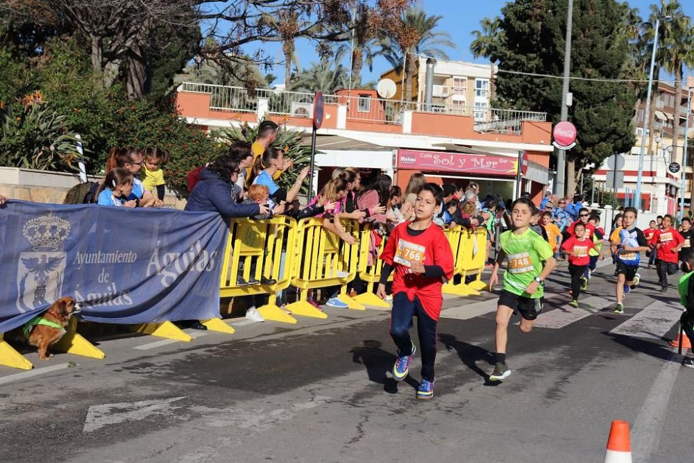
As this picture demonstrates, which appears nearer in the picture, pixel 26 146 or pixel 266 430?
pixel 266 430

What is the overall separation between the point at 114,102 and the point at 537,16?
33.2m

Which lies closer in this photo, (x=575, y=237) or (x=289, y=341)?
(x=289, y=341)

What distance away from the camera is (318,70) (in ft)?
225

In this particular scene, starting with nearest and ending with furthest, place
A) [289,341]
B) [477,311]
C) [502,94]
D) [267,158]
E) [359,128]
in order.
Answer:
[289,341], [267,158], [477,311], [359,128], [502,94]

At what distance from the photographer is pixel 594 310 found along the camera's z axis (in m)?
14.2

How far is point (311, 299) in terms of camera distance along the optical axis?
11859 millimetres

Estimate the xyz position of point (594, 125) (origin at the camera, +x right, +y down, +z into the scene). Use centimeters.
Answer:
(1262, -542, 4491)

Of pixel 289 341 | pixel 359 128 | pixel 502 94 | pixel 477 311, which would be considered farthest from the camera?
pixel 502 94

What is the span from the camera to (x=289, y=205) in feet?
36.7

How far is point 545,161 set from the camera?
41.2 meters

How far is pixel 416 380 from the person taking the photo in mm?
7574

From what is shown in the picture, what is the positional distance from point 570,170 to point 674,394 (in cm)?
3953

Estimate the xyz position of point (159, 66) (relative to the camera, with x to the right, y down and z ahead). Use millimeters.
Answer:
(-6536, -5747, 30766)

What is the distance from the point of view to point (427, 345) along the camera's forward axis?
23.2 feet

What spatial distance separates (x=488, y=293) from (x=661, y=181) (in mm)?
61868

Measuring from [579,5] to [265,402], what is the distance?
4153 centimetres

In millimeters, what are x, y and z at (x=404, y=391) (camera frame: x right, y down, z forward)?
(465, 1297, 7152)

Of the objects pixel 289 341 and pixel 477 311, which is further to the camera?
pixel 477 311

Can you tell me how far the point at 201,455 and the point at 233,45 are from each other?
57.5 feet

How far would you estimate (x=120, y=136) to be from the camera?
17.0 metres

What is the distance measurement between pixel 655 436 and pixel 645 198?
225 feet

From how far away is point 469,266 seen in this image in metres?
16.3
